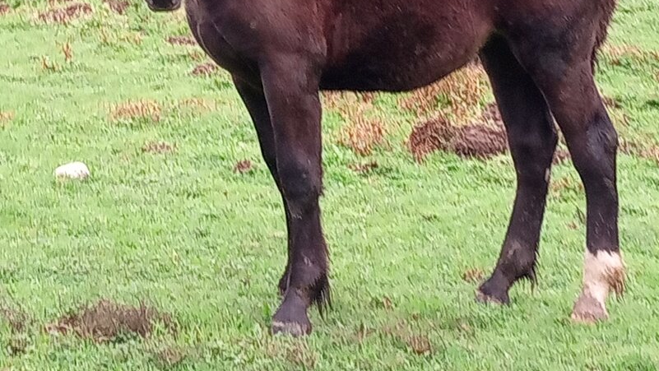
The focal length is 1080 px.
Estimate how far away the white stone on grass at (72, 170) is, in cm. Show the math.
Opposite edges: (54, 171), (90, 172)
True span: about 26.0 cm
Span in pixels = sqrt((90 - 54)^2 + (172 - 171)^2) = 36 px
Depth = focal length * true span / span in pixels = 1080 * 26.0 / 36 = 780.0 cm
